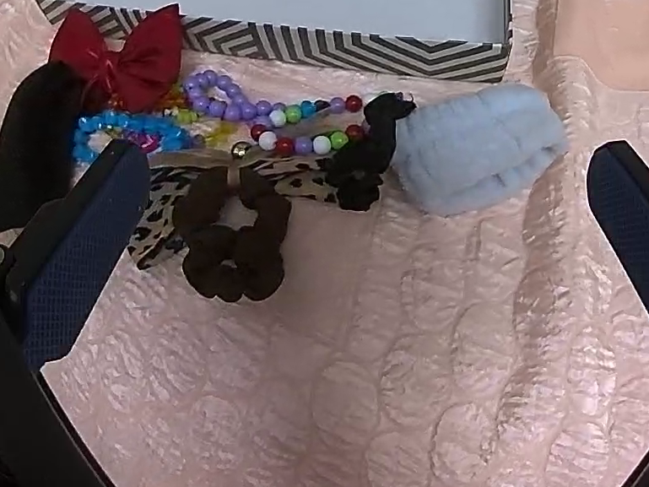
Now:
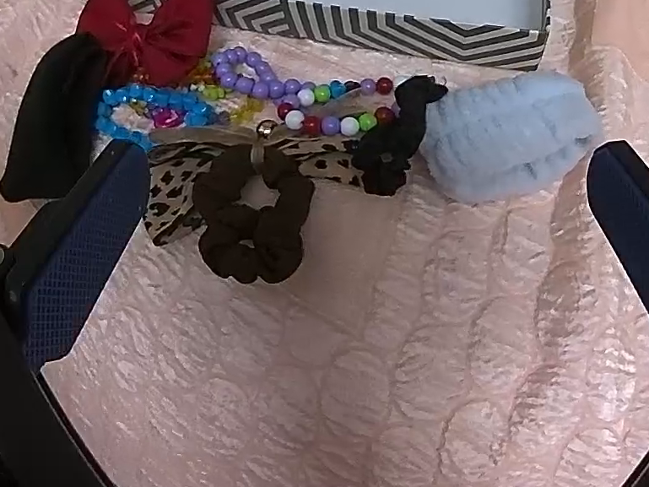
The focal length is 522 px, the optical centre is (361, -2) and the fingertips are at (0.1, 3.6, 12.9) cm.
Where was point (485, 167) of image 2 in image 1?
[454, 180]
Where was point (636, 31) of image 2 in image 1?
[598, 39]
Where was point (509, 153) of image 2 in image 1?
[477, 165]
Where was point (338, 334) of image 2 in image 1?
[322, 347]
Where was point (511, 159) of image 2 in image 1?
[479, 172]
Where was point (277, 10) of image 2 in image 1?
[245, 33]
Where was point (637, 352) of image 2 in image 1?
[615, 348]
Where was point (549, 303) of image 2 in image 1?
[526, 306]
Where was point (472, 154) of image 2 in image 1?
[440, 168]
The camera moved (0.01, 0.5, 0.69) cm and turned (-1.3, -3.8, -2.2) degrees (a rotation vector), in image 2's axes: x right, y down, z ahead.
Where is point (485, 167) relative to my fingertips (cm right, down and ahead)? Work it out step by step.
Same point in image 1: (454, 180)
Lens distortion: small
With the camera's turn undone = (454, 180) rotated by (1.3, 3.8, 2.2) degrees = (482, 173)
Parallax in y = 173 - 167 = 6 px, too small to triangulate
Depth by eye ≈ 21.1 cm
Right of the camera ≈ 5.3 cm
Down from the camera ≈ 7.2 cm
Offset = (right, down, depth) - fingertips = (5.3, 7.2, 21.1) - (0.1, 3.6, 12.9) = (5.2, 3.6, 8.2) cm
Would the fingertips close on that exact spot? no
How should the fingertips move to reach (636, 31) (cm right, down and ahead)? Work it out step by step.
Same point in image 1: (598, 39)
Lens distortion: too large to triangulate
Depth by eye ≈ 28.7 cm
Right of the camera ≈ 16.9 cm
Down from the camera ≈ 2.0 cm
Offset = (right, down, depth) - fingertips = (16.9, 2.0, 28.7) - (0.1, 3.6, 12.9) = (16.8, -1.6, 15.8) cm
Would the fingertips close on that exact spot? no
